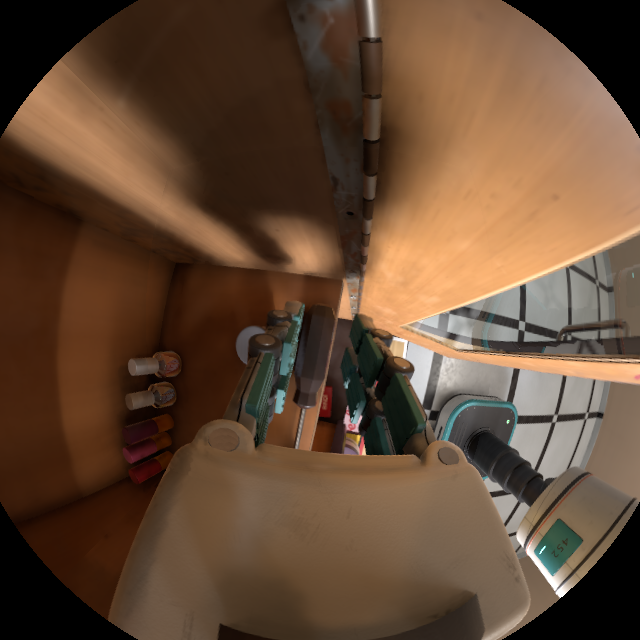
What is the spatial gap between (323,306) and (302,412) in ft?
0.30

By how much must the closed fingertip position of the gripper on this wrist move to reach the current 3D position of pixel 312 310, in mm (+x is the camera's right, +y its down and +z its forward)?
(-9, -28, 32)

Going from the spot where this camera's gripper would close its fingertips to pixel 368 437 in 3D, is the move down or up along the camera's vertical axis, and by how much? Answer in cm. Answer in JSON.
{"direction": "down", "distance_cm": 4.0}

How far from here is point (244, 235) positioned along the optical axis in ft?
0.43

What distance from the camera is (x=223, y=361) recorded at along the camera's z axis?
0.21 m

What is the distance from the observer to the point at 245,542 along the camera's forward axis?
22 millimetres

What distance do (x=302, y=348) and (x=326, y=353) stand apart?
20 mm

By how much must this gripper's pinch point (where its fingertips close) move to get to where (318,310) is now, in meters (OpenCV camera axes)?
(-0.004, -0.028, 0.030)

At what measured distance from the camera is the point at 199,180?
0.231ft

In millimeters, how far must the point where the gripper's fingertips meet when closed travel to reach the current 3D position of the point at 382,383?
56

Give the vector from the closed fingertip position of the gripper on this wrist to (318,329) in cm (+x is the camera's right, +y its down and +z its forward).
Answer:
(-0.4, -1.3, 2.6)

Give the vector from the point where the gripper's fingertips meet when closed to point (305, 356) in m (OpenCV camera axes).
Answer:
(-0.014, 0.008, 0.026)

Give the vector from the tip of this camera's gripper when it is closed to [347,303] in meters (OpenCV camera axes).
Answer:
(0.038, -0.045, 0.178)

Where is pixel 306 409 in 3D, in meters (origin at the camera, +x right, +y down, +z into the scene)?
(-0.013, 0.083, 0.194)

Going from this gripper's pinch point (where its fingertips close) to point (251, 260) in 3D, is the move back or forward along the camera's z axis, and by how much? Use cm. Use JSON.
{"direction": "forward", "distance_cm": 3.9}

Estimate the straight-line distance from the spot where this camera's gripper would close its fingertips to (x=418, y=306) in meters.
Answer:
0.10

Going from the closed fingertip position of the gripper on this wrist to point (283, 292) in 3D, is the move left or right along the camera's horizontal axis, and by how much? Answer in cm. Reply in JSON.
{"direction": "left", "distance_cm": 3.7}

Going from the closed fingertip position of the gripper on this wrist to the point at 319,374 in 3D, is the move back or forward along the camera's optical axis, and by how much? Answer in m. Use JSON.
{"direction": "forward", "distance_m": 0.027}

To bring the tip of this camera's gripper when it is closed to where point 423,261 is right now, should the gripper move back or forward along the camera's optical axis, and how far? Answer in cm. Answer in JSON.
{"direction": "back", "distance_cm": 4.4}

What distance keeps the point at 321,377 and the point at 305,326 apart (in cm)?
4.4
